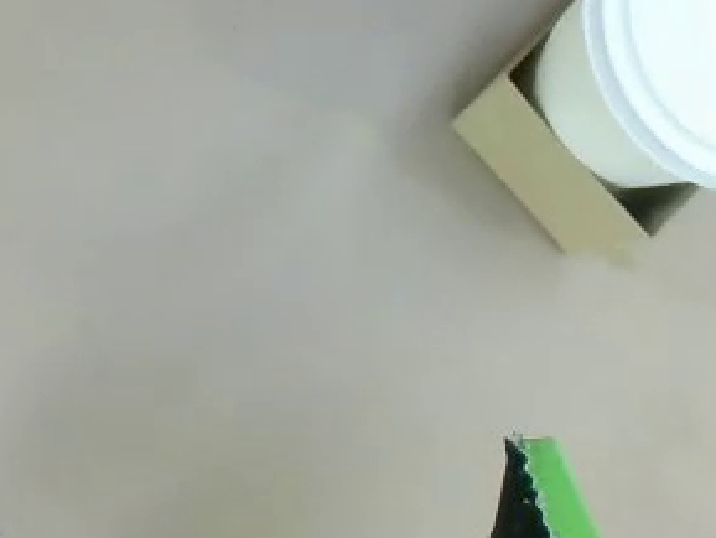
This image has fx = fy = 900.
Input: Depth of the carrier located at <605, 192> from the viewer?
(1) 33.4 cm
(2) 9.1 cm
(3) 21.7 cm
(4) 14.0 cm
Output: (1)
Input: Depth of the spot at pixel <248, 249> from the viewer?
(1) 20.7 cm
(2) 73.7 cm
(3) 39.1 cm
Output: (3)
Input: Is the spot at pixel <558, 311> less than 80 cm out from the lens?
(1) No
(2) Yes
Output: (2)
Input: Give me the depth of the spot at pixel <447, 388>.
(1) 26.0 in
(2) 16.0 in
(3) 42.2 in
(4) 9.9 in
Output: (2)
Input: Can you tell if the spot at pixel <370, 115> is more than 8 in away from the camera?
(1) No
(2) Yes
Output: (2)
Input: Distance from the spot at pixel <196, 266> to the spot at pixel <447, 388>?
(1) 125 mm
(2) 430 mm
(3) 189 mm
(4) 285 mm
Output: (1)
